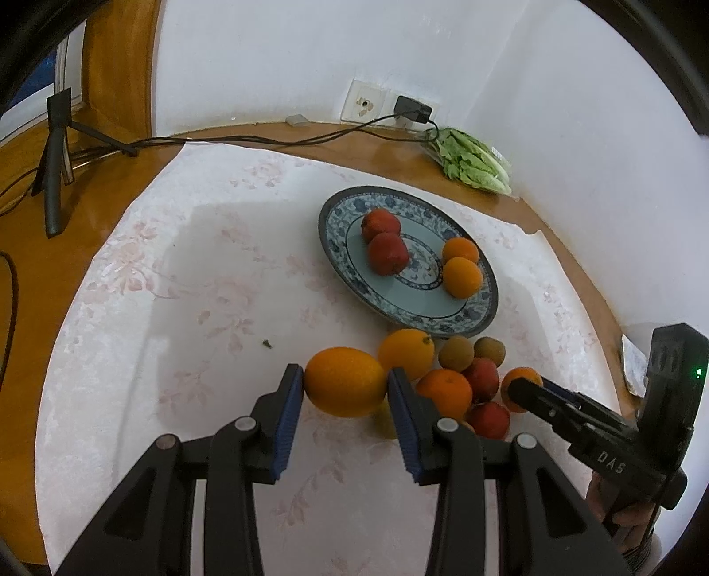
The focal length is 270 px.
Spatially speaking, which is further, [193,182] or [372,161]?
[372,161]

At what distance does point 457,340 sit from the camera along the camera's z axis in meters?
0.160

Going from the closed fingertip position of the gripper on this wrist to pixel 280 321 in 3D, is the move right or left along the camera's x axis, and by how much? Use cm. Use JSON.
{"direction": "left", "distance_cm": 3.9}

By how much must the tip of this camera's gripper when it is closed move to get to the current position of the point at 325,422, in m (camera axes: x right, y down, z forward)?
(-0.009, 0.030, 0.007)

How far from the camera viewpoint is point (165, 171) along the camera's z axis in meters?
0.221

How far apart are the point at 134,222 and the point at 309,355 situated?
0.182m

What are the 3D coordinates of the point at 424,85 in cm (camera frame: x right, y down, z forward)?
(17.5, -47.0, 42.9)

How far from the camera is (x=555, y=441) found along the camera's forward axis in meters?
0.171

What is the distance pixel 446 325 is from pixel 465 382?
0.056 meters

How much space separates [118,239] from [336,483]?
8.96 inches

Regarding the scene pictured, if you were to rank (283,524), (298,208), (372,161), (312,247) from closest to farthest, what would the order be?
(283,524) → (312,247) → (298,208) → (372,161)

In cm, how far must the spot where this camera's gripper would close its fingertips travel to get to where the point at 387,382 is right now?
2.4

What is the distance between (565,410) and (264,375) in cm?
18.2

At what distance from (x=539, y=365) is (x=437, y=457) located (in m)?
0.228

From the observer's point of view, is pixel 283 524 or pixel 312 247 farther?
pixel 312 247

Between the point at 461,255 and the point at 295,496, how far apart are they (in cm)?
22.1

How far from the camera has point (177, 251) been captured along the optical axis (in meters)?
0.168

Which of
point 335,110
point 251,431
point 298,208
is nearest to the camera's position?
point 251,431

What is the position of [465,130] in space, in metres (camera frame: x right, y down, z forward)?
(0.343, -0.486, 0.595)

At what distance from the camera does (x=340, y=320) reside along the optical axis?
0.179 metres

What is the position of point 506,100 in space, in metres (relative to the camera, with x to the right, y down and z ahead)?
(0.421, -0.524, 0.459)

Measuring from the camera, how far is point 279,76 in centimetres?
29.8

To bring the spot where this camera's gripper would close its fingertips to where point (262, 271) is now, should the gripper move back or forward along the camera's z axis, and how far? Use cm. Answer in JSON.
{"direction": "forward", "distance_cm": 5.1}

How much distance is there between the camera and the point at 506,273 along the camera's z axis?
0.286 meters

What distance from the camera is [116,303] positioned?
0.428ft

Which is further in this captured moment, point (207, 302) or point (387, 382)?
point (207, 302)

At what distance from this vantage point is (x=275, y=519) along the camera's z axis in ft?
0.326
